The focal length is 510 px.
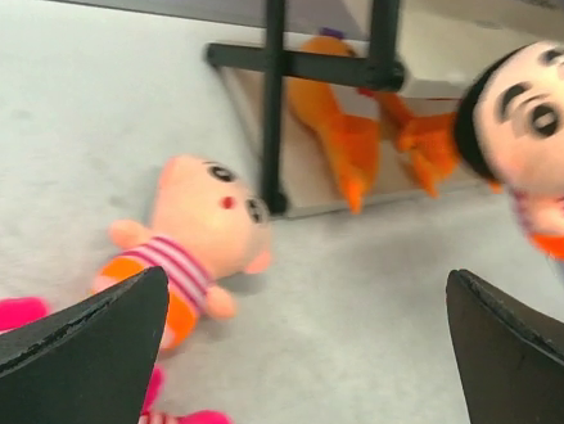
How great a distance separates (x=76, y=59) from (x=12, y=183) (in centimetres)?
16.8

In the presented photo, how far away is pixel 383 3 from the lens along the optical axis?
0.376 m

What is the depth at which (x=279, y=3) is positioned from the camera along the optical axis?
491 millimetres

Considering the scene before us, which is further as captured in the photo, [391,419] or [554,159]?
[391,419]

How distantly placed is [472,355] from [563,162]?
0.855ft

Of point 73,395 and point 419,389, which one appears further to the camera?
point 419,389

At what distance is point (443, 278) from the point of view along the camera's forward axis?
0.634m

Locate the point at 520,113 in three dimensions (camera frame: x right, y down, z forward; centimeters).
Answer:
(16.0, -6.6, 32.5)

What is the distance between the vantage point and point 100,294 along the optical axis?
0.122m

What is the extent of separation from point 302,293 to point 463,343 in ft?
1.322

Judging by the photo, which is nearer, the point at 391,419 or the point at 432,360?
the point at 391,419

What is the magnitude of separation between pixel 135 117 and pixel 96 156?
2.64 inches

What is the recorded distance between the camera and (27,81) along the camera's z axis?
51.1 cm

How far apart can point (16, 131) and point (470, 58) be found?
427 millimetres

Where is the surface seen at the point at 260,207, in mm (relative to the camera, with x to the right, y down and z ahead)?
(-19, -4, 462)

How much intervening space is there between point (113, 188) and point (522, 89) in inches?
14.40

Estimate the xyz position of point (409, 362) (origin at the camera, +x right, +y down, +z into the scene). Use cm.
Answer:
(14.0, 16.5, 54.1)

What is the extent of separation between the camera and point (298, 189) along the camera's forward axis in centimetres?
56.2

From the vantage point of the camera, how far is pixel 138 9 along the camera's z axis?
2.094 ft

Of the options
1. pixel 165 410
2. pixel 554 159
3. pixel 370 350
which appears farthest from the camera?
pixel 370 350

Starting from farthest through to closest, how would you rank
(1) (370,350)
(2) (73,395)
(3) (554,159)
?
(1) (370,350), (3) (554,159), (2) (73,395)

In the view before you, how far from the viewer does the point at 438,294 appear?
615 mm

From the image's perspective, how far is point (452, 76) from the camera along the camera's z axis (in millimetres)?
427
